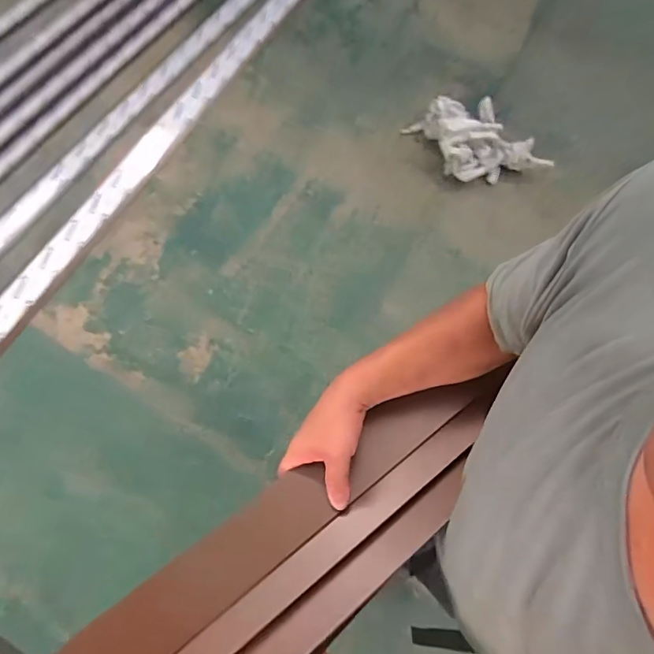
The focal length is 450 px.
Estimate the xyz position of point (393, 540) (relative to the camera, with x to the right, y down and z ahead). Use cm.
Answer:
(7.0, 22.3, 46.8)

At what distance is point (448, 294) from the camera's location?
5.351 feet

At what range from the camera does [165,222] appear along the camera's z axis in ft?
5.806

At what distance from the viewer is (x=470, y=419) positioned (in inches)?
20.43

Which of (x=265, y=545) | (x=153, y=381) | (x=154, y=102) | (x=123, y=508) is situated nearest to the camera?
(x=265, y=545)

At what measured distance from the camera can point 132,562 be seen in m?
1.243

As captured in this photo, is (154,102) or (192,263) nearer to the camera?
(154,102)

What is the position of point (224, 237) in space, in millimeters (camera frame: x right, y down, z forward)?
(-401, -348, 1741)

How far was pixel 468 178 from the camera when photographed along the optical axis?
1758mm

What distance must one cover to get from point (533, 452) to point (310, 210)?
5.279 feet

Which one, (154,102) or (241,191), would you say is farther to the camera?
(241,191)

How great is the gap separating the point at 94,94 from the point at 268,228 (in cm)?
104.0

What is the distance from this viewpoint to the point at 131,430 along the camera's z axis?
138.8 centimetres

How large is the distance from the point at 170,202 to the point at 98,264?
37.3 centimetres

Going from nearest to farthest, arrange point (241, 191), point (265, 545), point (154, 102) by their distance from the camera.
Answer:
point (265, 545) < point (154, 102) < point (241, 191)

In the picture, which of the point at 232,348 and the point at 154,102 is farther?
the point at 232,348

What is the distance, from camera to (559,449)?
0.269 metres

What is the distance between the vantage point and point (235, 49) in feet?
2.447

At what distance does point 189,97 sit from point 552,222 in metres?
1.408

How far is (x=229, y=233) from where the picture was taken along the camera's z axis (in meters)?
1.745

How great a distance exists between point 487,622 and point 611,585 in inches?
7.13

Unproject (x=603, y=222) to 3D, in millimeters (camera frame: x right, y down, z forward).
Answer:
(185, -70, 300)

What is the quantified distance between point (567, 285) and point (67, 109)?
32.72 inches
